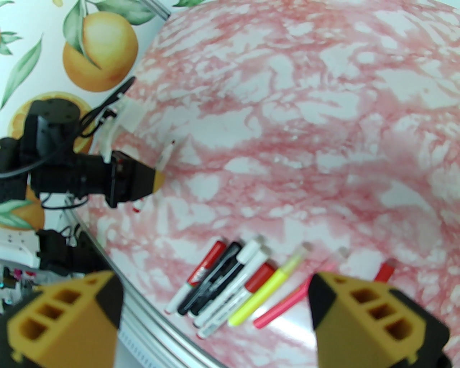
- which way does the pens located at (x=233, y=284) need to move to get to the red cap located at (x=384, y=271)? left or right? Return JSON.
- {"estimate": "right"}
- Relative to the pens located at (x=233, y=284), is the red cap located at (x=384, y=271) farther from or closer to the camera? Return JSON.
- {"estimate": "closer"}
